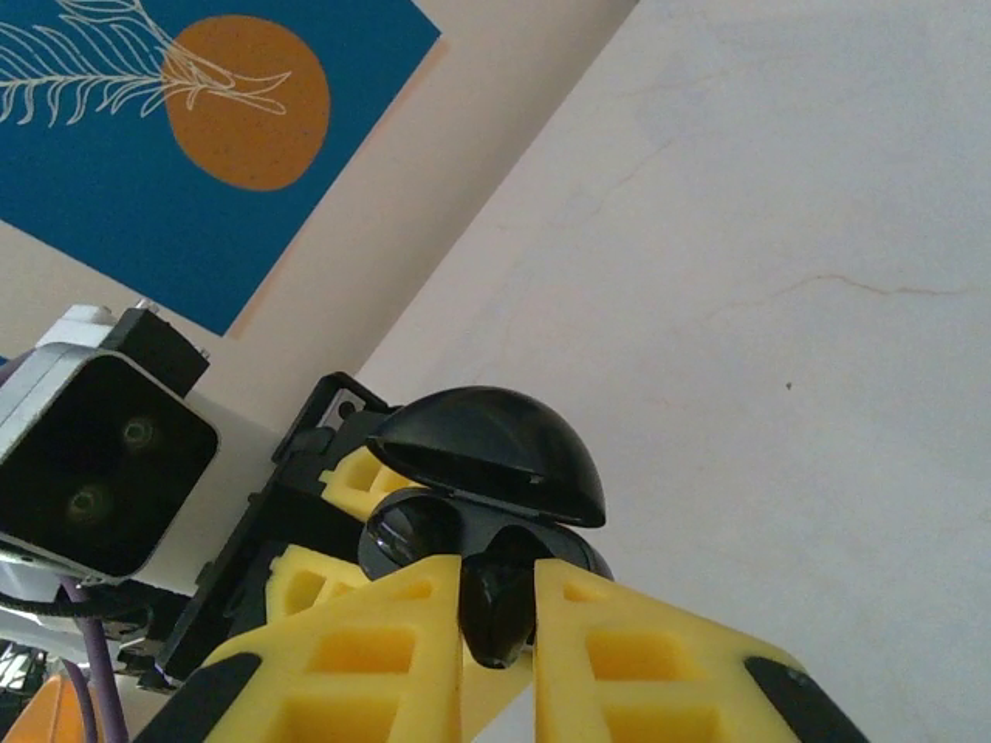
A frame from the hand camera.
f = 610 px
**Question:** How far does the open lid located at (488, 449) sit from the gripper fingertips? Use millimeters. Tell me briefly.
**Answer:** About 22 millimeters straight-line.

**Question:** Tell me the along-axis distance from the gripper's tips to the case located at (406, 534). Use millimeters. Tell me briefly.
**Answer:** 15 millimeters ahead.

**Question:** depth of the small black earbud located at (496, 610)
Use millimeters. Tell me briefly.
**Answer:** Estimated at 87 millimeters.

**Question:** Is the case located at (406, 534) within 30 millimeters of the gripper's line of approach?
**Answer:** Yes.

